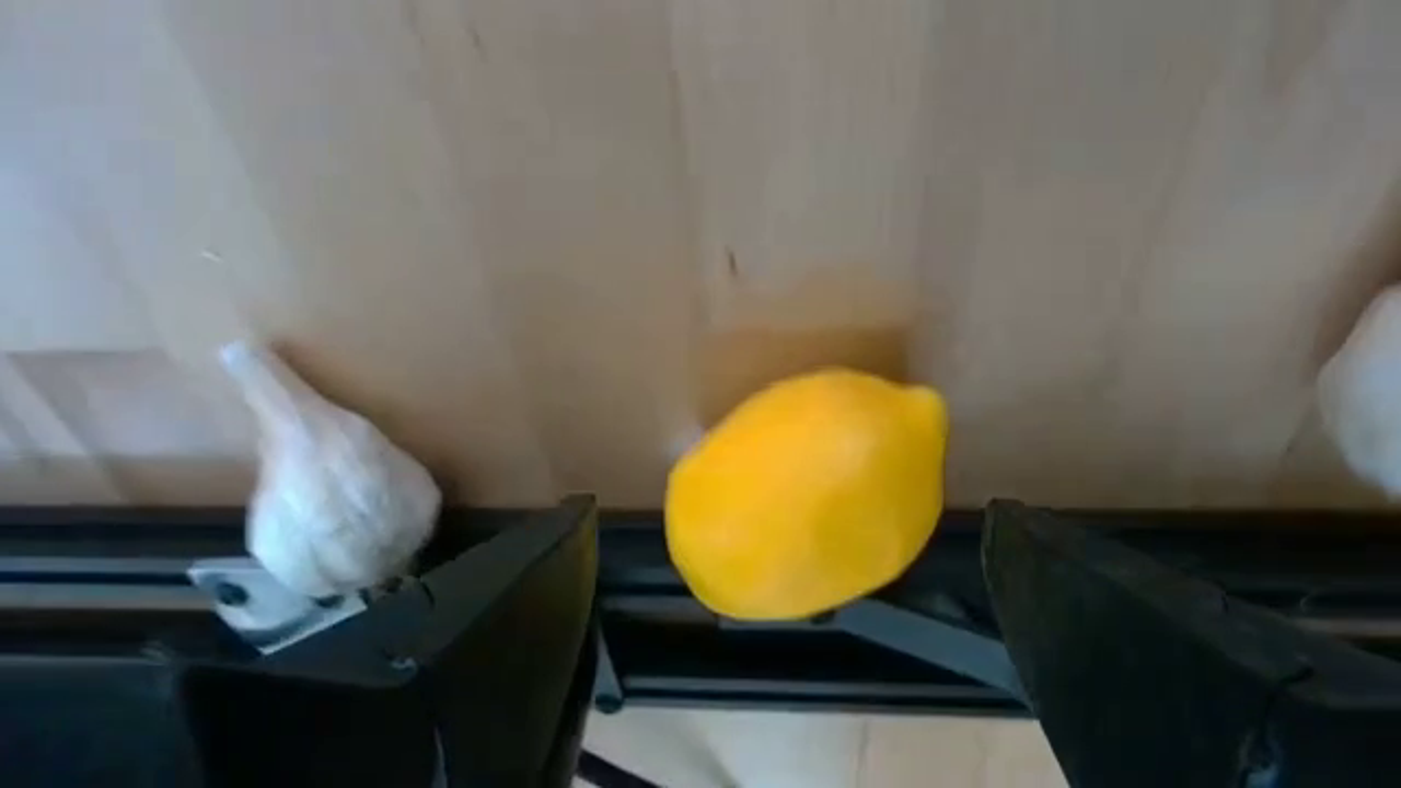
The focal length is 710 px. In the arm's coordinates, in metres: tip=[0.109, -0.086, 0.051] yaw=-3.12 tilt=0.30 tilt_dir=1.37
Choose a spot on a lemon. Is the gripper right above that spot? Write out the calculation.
Lemon: at (811, 493)
Spot straight below the gripper: (771, 320)
Offset right in the image ≈ 0.008 m
Offset up in the image ≈ -0.016 m
Image right, in the arm's axes = (cos(yaw), sin(yaw)) = (cos(-3.12), sin(-3.12)) = (-1.000, -0.022)
Image up, in the arm's axes = (-sin(yaw), cos(yaw)) = (0.022, -1.000)
Move = offset right · image right + offset up · image up = 0.008 · (-1.000, -0.022) + (-0.016) · (0.022, -1.000) = (-0.008, 0.016) m
Target = tip + move = (0.109, -0.086) + (-0.008, 0.016) = (0.101, -0.070) m
Distance to move = √((-0.008)² + 0.016²) = 0.018 m
Lined up (within 0.02 m)? 0.018 < 0.02, so yes
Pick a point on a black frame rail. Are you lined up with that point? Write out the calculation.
Black frame rail: at (132, 546)
Spot straight below the gripper: (771, 320)
Offset right in the image ≈ -0.182 m
Offset up in the image ≈ -0.074 m
Image right, in the arm's axes = (cos(yaw), sin(yaw)) = (cos(-3.12), sin(-3.12)) = (-1.000, -0.022)
Image up, in the arm's axes = (-sin(yaw), cos(yaw)) = (0.022, -1.000)
Move = offset right · image right + offset up · image up = -0.182 · (-1.000, -0.022) + (-0.074) · (0.022, -1.000) = (0.180, 0.078) m
Target = tip + move = (0.109, -0.086) + (0.180, 0.078) = (0.289, -0.008) m
Distance to move = √(0.180² + 0.078²) = 0.196 m
Lined up (within 0.02 m)? 0.196 ≥ 0.02, so no
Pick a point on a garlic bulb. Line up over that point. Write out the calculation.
Garlic bulb: at (329, 502)
Spot straight below the gripper: (771, 320)
Offset right in the image ≈ -0.104 m
Offset up in the image ≈ -0.040 m
Image right, in the arm's axes = (cos(yaw), sin(yaw)) = (cos(-3.12), sin(-3.12)) = (-1.000, -0.022)
Image up, in the arm's axes = (-sin(yaw), cos(yaw)) = (0.022, -1.000)
Move = offset right · image right + offset up · image up = -0.104 · (-1.000, -0.022) + (-0.040) · (0.022, -1.000) = (0.103, 0.042) m
Target = tip + move = (0.109, -0.086) + (0.103, 0.042) = (0.212, -0.044) m
Distance to move = √(0.103² + 0.042²) = 0.111 m
Lined up to begin with (within 0.02 m)? 0.111 ≥ 0.02, so no
